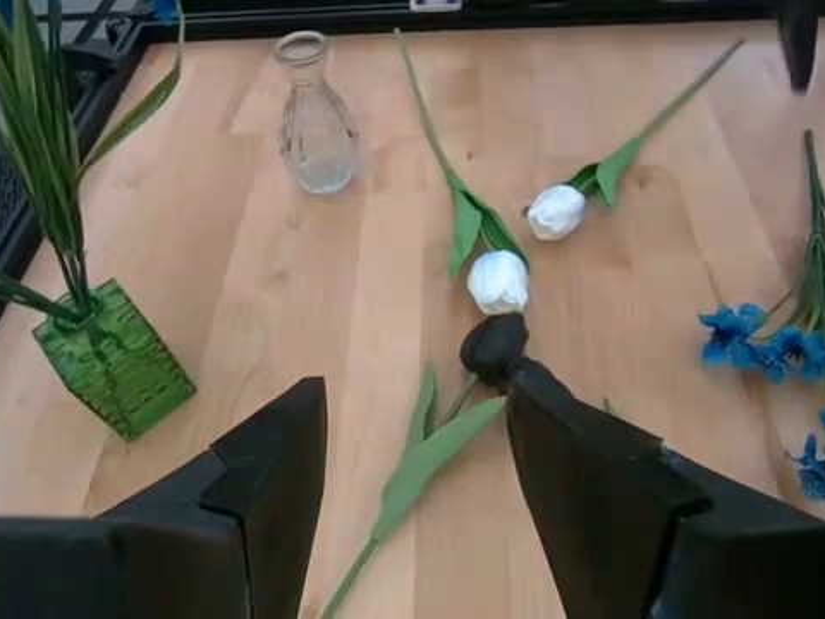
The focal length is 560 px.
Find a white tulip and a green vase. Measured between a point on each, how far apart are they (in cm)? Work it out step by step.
White tulip: at (499, 272), depth ≈ 34.6 cm
Green vase: at (117, 368), depth ≈ 29.4 cm
Gap across the image ≈ 22.1 cm
Depth gap = 34.6 − 29.4 = 5.2 cm
Straight-line distance = √(gap across the image² + depth gap²) = √(22.1² + 5.2²) = 22.7 cm
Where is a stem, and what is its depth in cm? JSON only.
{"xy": [370, 547], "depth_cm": 28.6}
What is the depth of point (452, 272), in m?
0.36
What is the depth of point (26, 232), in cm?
42.9
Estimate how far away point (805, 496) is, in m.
0.29
